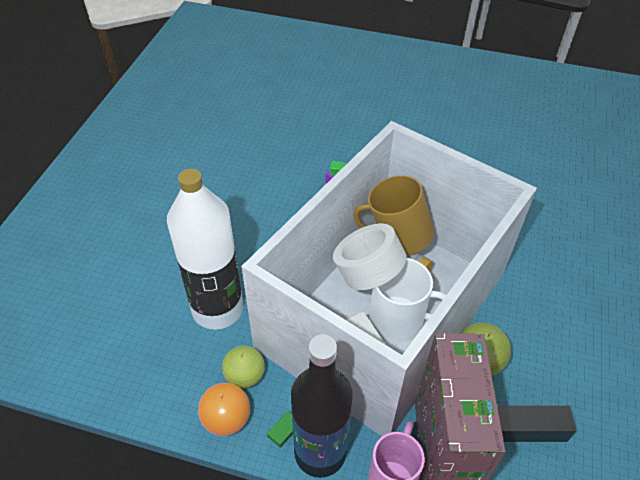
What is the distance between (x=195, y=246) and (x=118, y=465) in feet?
3.470

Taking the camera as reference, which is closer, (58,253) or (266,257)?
(266,257)

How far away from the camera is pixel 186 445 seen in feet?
2.992

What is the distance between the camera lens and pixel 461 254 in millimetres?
1128

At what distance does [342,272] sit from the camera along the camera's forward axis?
967 millimetres

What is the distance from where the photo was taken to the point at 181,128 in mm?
1360

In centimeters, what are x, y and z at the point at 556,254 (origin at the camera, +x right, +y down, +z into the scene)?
(43.4, 2.7, 114.5)

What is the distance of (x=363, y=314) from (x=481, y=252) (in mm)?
220

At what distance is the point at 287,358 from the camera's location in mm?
955

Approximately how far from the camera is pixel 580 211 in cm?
121.4

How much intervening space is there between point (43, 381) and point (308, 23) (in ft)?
3.606

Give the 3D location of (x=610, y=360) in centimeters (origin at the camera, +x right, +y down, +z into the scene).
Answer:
(46.8, 19.4, 100.7)

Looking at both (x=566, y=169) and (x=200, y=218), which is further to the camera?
(x=566, y=169)

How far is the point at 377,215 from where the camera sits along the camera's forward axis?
39.50 inches

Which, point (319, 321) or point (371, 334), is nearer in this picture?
point (319, 321)

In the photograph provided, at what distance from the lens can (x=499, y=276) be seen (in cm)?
108.6

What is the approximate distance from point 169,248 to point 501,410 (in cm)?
63.4
